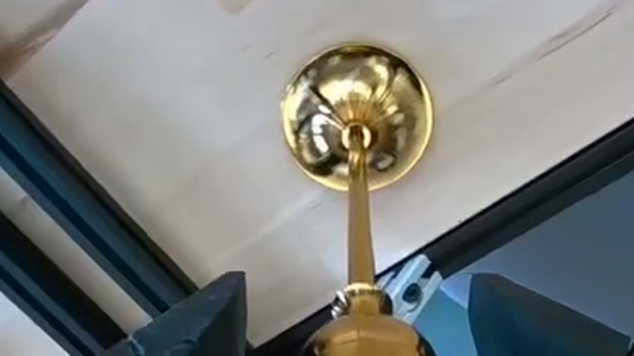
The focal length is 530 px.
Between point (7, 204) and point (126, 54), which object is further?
point (7, 204)

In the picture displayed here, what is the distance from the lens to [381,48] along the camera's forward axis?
23.2 cm

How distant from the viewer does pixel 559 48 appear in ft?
0.750

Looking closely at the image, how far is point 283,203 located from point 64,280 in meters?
0.124

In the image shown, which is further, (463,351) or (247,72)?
(463,351)

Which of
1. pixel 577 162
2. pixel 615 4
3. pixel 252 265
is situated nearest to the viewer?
pixel 615 4

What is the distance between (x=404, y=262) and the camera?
270mm

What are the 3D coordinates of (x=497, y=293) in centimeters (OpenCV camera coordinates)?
(3.0, 2.0, 8.9)

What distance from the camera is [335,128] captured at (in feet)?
0.764

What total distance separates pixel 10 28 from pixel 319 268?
184 millimetres

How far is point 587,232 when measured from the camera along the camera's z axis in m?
0.511

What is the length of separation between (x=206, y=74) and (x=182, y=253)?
95mm

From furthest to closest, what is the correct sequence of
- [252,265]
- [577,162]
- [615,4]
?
[252,265], [577,162], [615,4]

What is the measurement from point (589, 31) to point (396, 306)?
149 millimetres

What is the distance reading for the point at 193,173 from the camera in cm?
25.9

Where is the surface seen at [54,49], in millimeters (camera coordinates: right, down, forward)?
(-119, -58, 241)

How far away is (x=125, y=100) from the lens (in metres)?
0.247

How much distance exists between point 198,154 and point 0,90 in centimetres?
9.5

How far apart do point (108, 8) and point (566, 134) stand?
0.691ft

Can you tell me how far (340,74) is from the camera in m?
0.230

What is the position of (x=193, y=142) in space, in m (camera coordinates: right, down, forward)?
(-0.059, -0.016, 0.253)

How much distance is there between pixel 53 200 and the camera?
24.4cm

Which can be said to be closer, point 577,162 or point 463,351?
point 577,162
